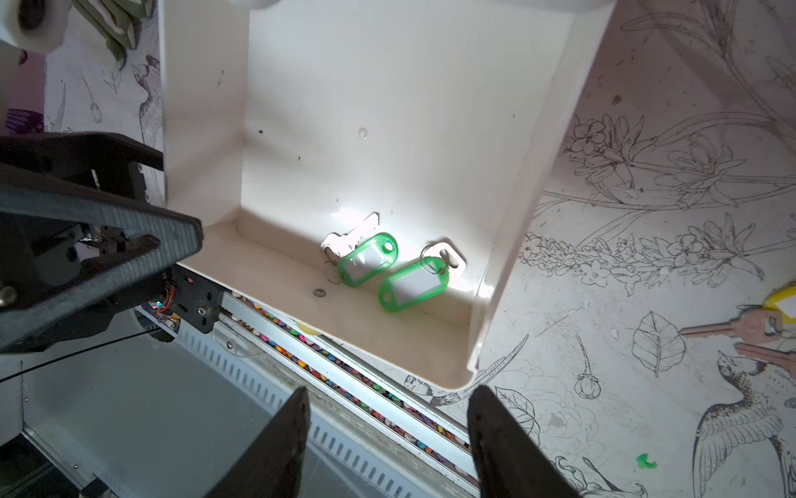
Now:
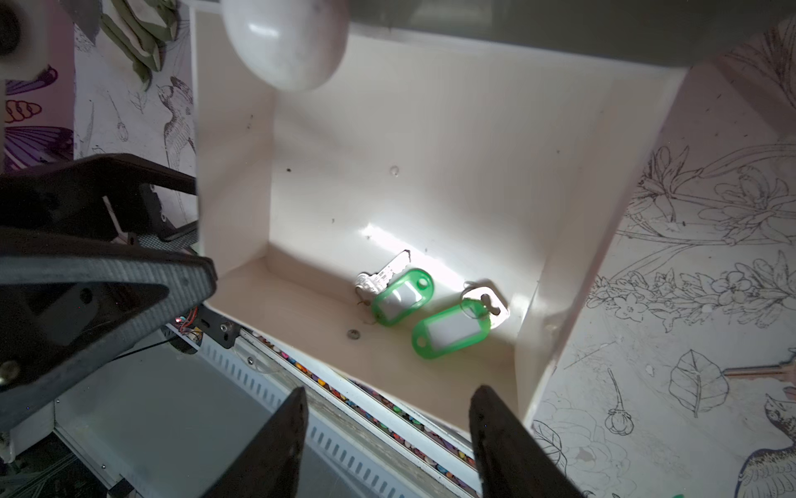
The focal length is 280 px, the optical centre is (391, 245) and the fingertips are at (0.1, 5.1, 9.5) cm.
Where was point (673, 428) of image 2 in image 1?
[636, 389]
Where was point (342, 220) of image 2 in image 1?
[312, 185]
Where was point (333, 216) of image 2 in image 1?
[303, 181]
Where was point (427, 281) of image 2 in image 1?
[392, 246]
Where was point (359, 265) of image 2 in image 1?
[328, 228]
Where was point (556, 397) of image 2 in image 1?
[528, 365]
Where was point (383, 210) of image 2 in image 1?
[351, 173]
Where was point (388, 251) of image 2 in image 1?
[356, 213]
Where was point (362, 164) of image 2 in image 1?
[331, 127]
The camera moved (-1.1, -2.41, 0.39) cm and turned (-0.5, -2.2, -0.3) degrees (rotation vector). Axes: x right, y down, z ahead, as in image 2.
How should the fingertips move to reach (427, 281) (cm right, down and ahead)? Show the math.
Match in image 1: (392, 246)
Lens distortion: small
Corrected for the turn = (392, 246) rotated by (0.5, 2.2, 0.3) degrees = (403, 244)
Disparity in y = 244 - 281 = -37 px
Pixels from centre = 244 - 245 = -1 px
Depth = (focal length * move down - pixels from centre * move ahead) / disparity = (280 * (-2.41) - (-1) * 0.39) / (-37) = (-674.8 - (-0.39)) / (-37) = -674.41 / (-37) = 18.2 cm
Right of the camera = (x - centre x) * depth / focal length = (427 - 391) * 18.2 / 280 = 2.3 cm
Down from the camera = (y - centre y) * depth / focal length = (281 - 245) * 18.2 / 280 = 2.3 cm
From the fingertips = (right, down, depth) - fingertips = (2.3, 2.3, 18.2) - (0.1, 5.1, 9.5) = (2.2, -2.8, 8.7) cm
If I closed now, would that point be between the fingertips? no
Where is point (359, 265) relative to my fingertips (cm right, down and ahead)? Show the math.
Match in image 1: (328, 228)
Lens distortion: small, but non-square pixels can throw off triangulation
Estimated depth: about 20.8 cm
Right of the camera = (x - centre x) * depth / focal length = (359 - 391) * 20.8 / 280 = -2.4 cm
Down from the camera = (y - centre y) * depth / focal length = (265 - 245) * 20.8 / 280 = 1.5 cm
From the fingertips = (right, down, depth) - fingertips = (-2.4, 1.5, 20.8) - (0.1, 5.1, 9.5) = (-2.5, -3.6, 11.3) cm
If I closed now, would that point be between the fingertips? no
